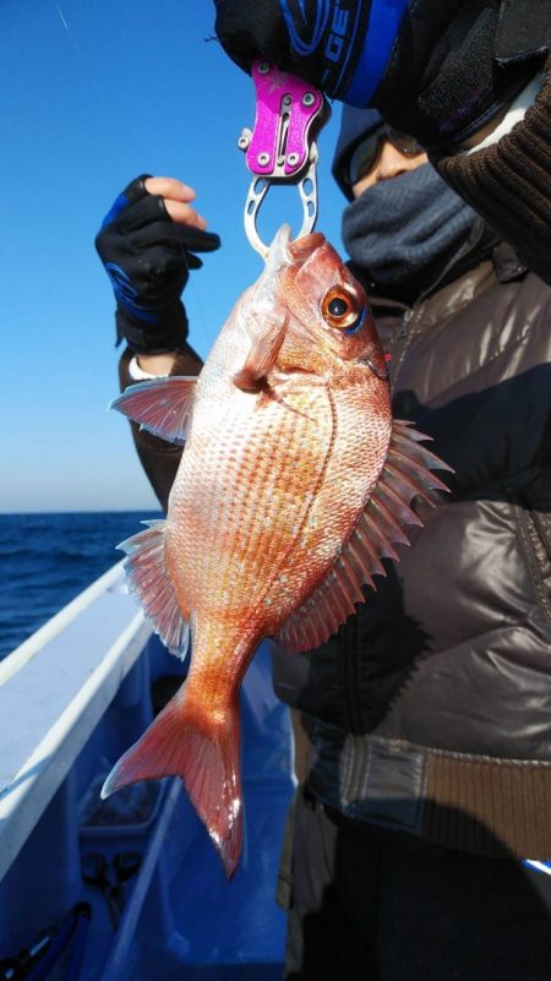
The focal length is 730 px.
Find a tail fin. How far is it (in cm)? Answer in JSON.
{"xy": [195, 769], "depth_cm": 37.5}
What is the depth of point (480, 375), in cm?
47.9
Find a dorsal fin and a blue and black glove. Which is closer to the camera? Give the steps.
Dorsal fin: pixel (367, 540), depth ≈ 40.0 cm
Blue and black glove: pixel (149, 268), depth ≈ 51.3 cm
Depths: 40.0 < 51.3
Answer: dorsal fin
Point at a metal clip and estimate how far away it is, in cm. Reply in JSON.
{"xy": [282, 143], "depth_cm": 38.2}
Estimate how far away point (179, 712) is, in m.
0.389
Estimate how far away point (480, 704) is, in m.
0.454
